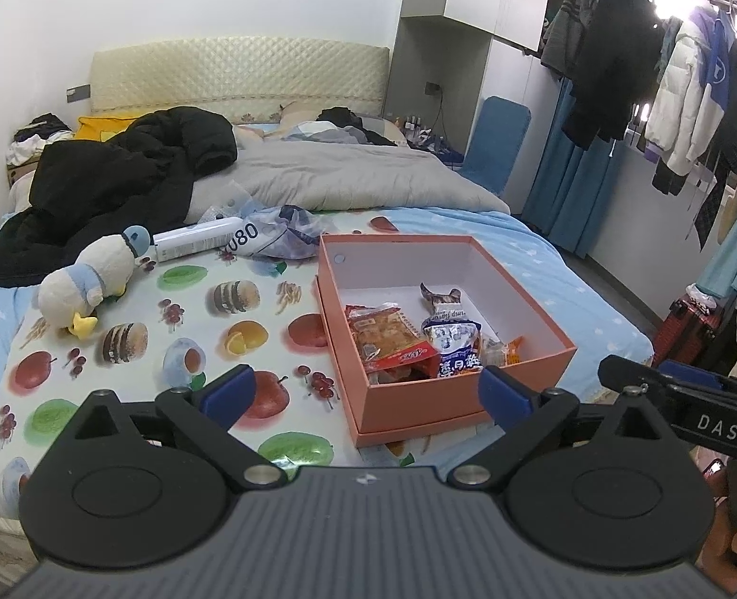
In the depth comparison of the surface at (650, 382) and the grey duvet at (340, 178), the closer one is the surface at (650, 382).
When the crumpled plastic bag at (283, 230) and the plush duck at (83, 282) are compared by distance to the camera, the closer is the plush duck.
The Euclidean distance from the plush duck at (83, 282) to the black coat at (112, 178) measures 339 millimetres.
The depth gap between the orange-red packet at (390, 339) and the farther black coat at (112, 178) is 101 millimetres.
